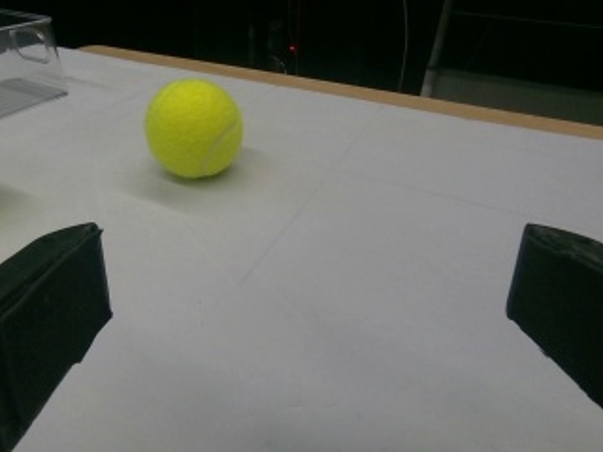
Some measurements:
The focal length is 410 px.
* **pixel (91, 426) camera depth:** 14.3 centimeters
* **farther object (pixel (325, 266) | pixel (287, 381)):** pixel (325, 266)
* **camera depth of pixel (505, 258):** 23.5 centimeters
